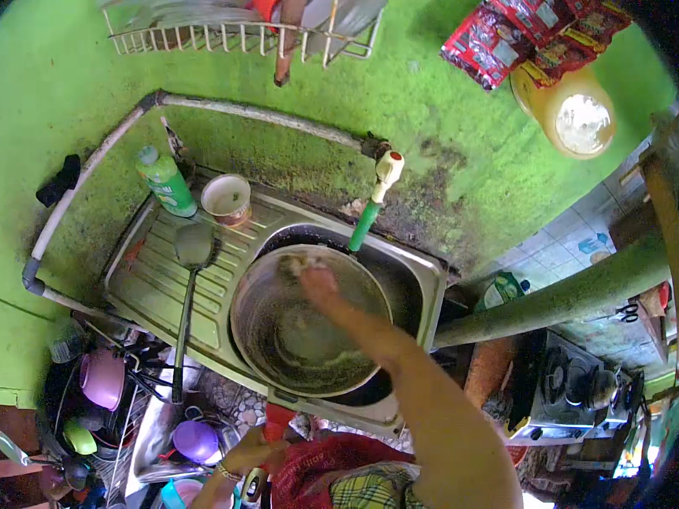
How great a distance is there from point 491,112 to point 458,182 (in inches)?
5.53

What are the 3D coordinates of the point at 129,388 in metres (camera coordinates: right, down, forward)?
(-0.427, 0.279, 0.351)

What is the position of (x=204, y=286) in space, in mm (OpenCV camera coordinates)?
(-274, 65, 480)

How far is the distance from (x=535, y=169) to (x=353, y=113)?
0.929ft

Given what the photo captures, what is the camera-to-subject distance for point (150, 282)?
1.471 ft

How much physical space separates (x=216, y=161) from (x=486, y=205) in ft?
1.925

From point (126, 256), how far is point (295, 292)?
0.424 metres

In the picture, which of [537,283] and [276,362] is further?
[537,283]

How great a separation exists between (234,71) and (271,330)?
51.7 cm

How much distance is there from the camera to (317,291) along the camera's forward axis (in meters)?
0.548

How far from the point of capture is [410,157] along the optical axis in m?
0.377

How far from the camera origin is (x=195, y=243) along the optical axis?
0.506 metres

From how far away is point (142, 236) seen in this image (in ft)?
1.584

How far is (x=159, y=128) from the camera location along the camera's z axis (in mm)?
453

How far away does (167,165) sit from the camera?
1.210ft

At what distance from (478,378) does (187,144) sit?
3.531 feet

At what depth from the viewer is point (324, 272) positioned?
0.548m

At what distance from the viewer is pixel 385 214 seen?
20.28 inches

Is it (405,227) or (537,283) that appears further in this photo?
(537,283)

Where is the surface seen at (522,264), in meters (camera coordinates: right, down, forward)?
(0.520, 0.024, 0.602)
